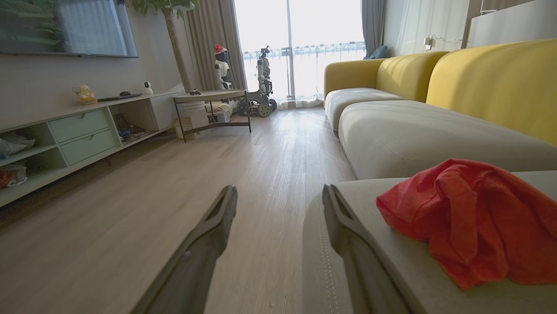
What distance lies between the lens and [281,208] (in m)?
1.033

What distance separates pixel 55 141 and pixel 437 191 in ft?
5.983

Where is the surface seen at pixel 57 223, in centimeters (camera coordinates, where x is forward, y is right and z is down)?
(107.3, -113.3, 34.8)

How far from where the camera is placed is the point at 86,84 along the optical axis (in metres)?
1.772

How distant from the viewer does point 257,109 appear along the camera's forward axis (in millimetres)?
3331

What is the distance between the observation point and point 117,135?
165.4 cm

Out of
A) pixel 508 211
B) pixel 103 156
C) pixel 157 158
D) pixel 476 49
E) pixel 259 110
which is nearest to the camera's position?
pixel 508 211

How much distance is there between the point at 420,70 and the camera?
159.0cm

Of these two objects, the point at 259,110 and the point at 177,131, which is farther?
the point at 259,110

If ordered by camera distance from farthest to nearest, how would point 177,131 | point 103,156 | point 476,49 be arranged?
point 177,131, point 103,156, point 476,49

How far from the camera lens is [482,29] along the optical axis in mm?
1390

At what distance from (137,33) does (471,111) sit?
303.9 cm

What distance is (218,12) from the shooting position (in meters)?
3.390

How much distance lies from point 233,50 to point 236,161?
262.8cm

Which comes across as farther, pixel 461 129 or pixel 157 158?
pixel 157 158

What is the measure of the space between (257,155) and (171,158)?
77.0 cm

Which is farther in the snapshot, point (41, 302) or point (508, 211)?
point (41, 302)

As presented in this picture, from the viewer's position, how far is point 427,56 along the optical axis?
5.201 ft

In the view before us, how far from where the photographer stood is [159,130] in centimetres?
213.6

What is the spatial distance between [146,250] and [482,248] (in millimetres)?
1002

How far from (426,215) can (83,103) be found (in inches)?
88.70

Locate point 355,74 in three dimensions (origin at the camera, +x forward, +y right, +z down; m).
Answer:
(2.686, 0.971, -1.015)

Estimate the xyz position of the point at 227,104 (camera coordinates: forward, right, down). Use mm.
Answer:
(3372, -782, -809)
